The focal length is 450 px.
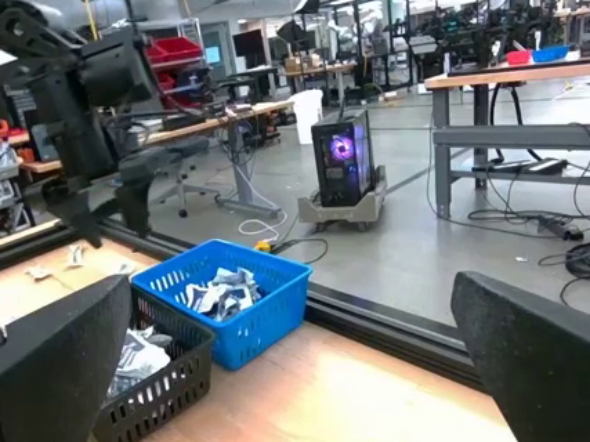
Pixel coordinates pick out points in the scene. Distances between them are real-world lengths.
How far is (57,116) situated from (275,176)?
10.712 feet

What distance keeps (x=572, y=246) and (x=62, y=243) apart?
2.217 m

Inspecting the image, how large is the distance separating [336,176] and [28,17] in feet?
7.248

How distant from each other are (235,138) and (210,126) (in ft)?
1.054

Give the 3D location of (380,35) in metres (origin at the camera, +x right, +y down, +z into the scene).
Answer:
(0.788, -1.742, 4.255)

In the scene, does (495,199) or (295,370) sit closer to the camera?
(295,370)

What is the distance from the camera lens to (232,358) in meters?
0.371

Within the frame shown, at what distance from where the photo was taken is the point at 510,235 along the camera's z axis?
7.760 feet

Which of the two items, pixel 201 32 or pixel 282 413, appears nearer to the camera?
pixel 282 413

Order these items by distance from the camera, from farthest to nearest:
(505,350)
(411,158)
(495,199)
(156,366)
(411,158) → (495,199) → (156,366) → (505,350)

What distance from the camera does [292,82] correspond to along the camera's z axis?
4355mm

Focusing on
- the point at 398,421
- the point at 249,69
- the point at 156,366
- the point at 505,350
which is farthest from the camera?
the point at 249,69

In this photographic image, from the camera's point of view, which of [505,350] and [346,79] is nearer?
[505,350]

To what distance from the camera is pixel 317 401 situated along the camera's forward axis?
0.335 m

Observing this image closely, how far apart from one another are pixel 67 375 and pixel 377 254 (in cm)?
229.5

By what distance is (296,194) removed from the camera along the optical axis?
10.639ft

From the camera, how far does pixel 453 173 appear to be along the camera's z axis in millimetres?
2636

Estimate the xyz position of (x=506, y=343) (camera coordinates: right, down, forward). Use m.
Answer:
(0.041, 0.024, 0.092)

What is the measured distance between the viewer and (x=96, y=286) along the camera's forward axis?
0.090 m

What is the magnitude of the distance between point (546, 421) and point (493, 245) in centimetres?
237.0

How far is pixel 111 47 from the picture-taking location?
0.448 meters

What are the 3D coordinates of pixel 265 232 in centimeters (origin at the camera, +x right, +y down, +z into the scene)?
(-18.0, 6.9, 265.5)

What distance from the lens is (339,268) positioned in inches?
87.38
